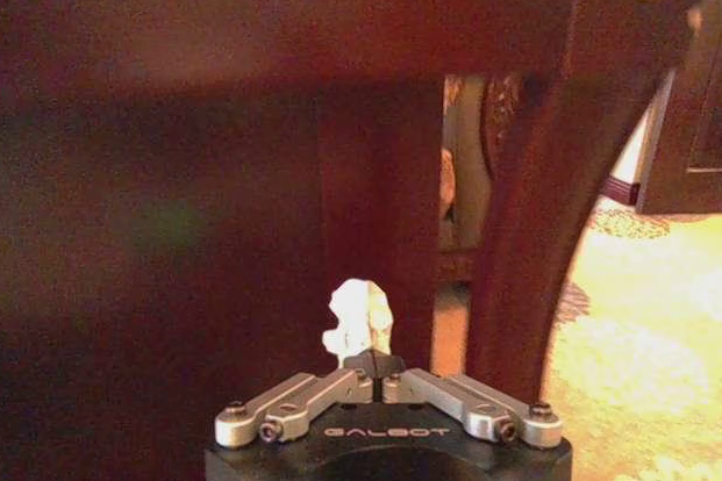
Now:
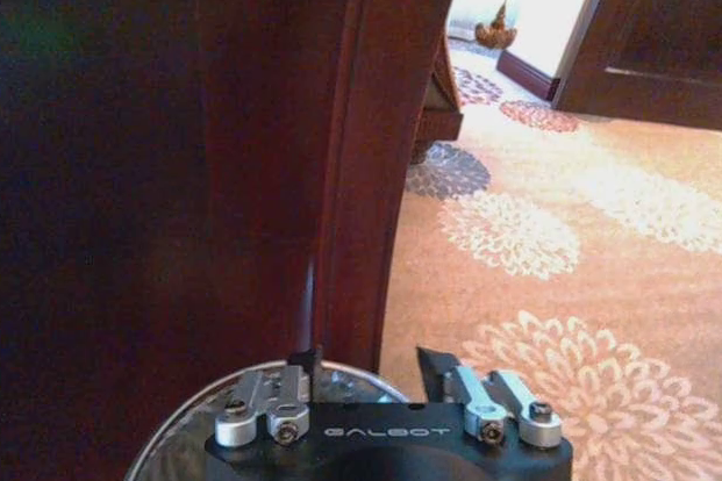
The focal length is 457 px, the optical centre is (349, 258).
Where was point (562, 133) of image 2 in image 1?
[654, 238]
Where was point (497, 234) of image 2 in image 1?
[611, 365]
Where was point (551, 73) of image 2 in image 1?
[630, 179]
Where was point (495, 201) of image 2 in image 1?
[601, 327]
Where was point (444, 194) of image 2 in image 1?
hidden
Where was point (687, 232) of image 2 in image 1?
out of view
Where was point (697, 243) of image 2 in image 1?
out of view
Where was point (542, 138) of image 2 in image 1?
[634, 248]
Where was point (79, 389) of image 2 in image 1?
out of view
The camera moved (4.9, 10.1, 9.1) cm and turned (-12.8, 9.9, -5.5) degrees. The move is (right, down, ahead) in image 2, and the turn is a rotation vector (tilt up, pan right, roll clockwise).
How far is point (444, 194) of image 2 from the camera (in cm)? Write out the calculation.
In image 1: hidden, so can't triangulate
Depth ≈ 115.0 cm
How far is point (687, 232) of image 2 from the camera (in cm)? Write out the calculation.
In image 1: out of view, so can't triangulate
Depth ≈ 114.6 cm
